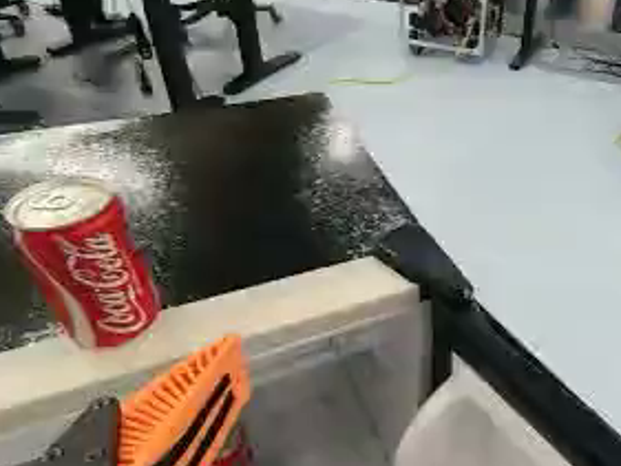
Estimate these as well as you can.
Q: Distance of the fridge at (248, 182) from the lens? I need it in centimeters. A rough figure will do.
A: 56cm
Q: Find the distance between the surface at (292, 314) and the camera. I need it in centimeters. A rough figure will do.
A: 40cm
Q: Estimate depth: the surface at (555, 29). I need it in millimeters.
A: 3057mm
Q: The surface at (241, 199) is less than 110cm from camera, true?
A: yep
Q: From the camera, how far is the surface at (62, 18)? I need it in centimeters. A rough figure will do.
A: 336cm
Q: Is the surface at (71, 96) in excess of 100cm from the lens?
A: yep
